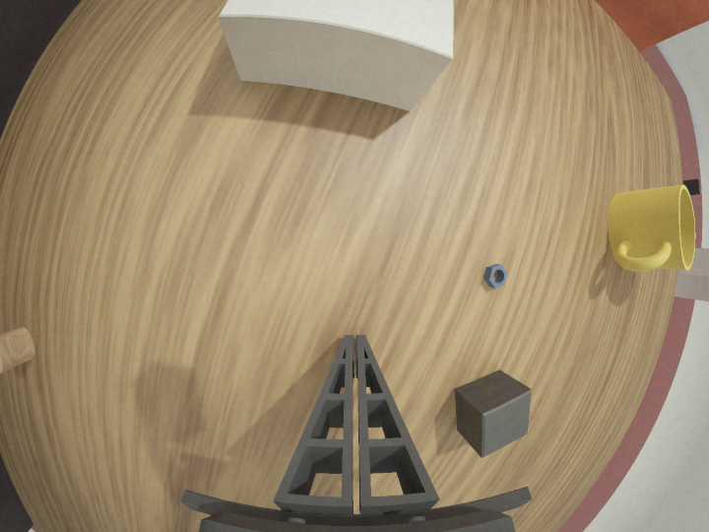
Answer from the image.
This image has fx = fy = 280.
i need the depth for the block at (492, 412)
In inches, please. That's 5.0 inches.
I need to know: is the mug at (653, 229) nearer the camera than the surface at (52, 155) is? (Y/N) N
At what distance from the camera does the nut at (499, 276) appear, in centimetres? Maybe 16.0 centimetres.
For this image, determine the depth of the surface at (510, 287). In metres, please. That's 0.164 metres.
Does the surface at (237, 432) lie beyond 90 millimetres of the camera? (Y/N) Y
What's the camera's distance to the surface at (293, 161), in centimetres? 13.9 centimetres from the camera.
